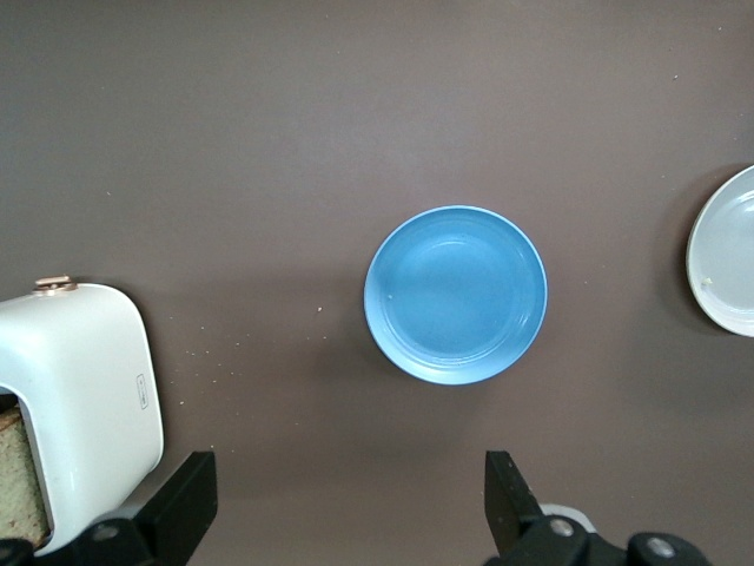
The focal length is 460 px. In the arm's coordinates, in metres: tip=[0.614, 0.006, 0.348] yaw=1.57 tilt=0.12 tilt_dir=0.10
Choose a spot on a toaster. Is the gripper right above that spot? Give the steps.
Toaster: pixel (83, 402)
Where the gripper would land: (366, 280)
Offset right in the image ≈ -0.247 m
Offset up in the image ≈ -0.079 m
Image right, in the arm's axes = (cos(yaw), sin(yaw)) = (cos(1.57), sin(1.57)) = (0.001, 1.000)
Image up, in the arm's axes = (-sin(yaw), cos(yaw)) = (-1.000, 0.001)
Move = offset right × image right + offset up × image up = -0.247 × (0.001, 1.000) + (-0.079) × (-1.000, 0.001) = (0.079, -0.247) m
Target = tip + move = (0.614, 0.006) + (0.079, -0.247) = (0.693, -0.241) m
Distance to move = √(0.079² + (-0.247)²) = 0.259 m
Lined up (within 0.02 m)? 0.259 ≥ 0.02, so no
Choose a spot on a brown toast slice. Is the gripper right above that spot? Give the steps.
Brown toast slice: pixel (18, 471)
Where the gripper would land: (366, 280)
Offset right in the image ≈ -0.283 m
Offset up in the image ≈ -0.120 m
Image right, in the arm's axes = (cos(yaw), sin(yaw)) = (cos(1.57), sin(1.57)) = (0.001, 1.000)
Image up, in the arm's axes = (-sin(yaw), cos(yaw)) = (-1.000, 0.001)
Move = offset right × image right + offset up × image up = -0.283 × (0.001, 1.000) + (-0.120) × (-1.000, 0.001) = (0.120, -0.283) m
Target = tip + move = (0.614, 0.006) + (0.120, -0.283) = (0.734, -0.277) m
Distance to move = √(0.120² + (-0.283)²) = 0.307 m
Lined up (within 0.02 m)? 0.307 ≥ 0.02, so no
